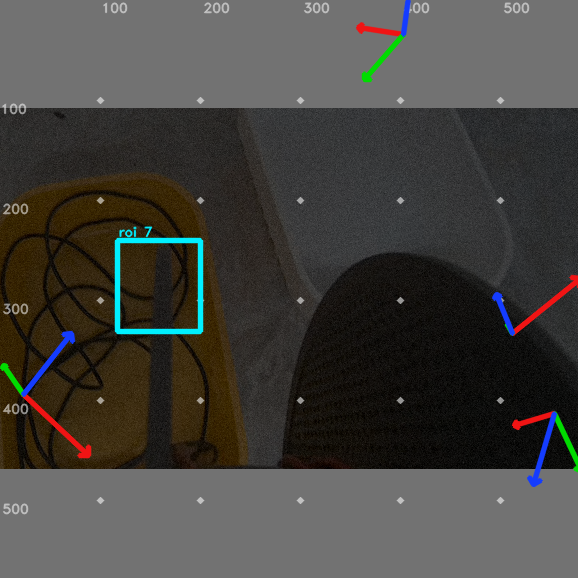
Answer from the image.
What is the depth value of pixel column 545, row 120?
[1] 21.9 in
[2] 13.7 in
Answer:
[1]
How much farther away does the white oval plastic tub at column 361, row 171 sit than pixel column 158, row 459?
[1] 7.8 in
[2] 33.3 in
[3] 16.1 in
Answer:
[3]
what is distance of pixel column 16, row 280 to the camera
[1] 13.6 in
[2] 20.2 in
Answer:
[1]
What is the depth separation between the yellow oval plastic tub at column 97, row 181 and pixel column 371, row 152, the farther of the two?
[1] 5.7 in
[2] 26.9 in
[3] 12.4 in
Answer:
[1]
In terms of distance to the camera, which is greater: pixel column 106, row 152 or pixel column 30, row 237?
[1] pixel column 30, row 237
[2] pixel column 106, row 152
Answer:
[2]
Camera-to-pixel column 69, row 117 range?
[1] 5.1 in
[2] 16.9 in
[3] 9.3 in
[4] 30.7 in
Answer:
[2]
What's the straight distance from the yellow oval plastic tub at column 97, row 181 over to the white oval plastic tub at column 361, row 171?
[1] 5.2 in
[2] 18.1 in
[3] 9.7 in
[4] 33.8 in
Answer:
[3]
